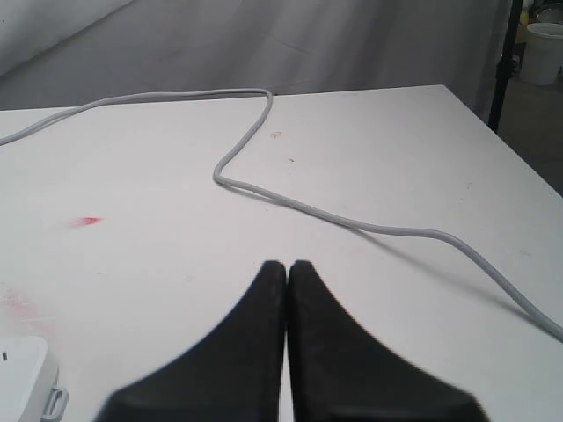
Relative to where the jaws point in the wrist view, the power strip at pixel (30,395) is 12.4 cm down.
The camera's distance to the power strip at pixel (30,395) comes out to 25.1 cm.
In the photo, the power strip at pixel (30,395) is found to the left of the gripper.
